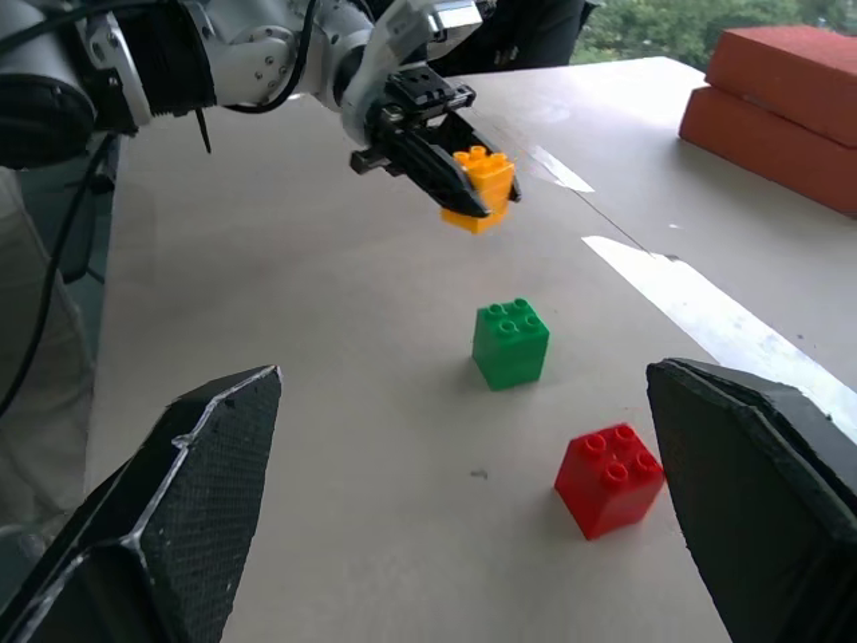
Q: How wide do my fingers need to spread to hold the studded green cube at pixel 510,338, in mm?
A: It measures about 42 millimetres.
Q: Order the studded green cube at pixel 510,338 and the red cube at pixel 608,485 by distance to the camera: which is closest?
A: Closer: the red cube
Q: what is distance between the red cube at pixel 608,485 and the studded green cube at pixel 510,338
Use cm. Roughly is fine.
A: It's about 9 centimetres.
